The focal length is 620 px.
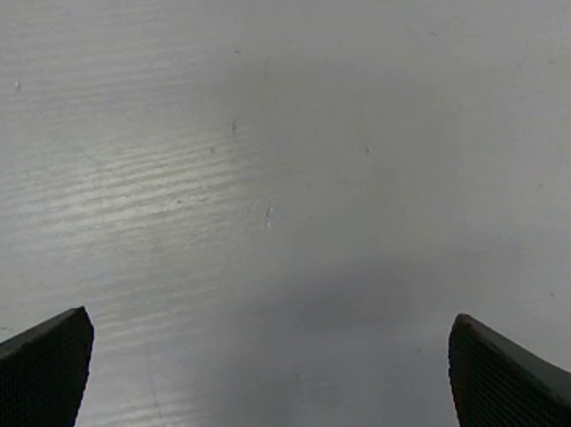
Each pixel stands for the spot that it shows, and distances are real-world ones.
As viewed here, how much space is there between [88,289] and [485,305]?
16.9cm

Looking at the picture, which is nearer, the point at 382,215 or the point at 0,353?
the point at 0,353

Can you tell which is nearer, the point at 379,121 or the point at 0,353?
the point at 0,353

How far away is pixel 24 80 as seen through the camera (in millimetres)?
258

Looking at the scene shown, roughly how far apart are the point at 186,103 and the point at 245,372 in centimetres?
11.5

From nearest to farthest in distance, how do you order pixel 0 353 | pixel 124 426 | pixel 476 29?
pixel 0 353
pixel 124 426
pixel 476 29

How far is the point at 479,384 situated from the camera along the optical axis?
12.0 centimetres

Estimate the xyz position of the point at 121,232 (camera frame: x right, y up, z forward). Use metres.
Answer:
(-0.068, -0.008, 0.257)

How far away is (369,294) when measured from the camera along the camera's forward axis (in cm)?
26.4

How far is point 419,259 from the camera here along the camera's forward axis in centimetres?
26.7

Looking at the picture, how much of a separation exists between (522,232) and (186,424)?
6.54 inches

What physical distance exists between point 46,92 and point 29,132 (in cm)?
1.8

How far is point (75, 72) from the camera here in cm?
26.0

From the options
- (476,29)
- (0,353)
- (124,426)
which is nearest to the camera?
(0,353)

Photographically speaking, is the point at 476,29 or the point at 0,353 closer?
the point at 0,353

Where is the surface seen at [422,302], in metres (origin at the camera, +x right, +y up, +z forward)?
(0.059, -0.038, 0.266)

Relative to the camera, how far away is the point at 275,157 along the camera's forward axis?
0.867ft

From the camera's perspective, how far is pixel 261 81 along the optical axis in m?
0.266

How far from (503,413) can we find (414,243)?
0.163 meters

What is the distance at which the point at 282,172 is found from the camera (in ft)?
0.866

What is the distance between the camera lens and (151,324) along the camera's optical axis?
25.6cm

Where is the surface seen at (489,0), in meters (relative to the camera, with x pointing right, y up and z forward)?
(0.089, 0.093, 0.276)
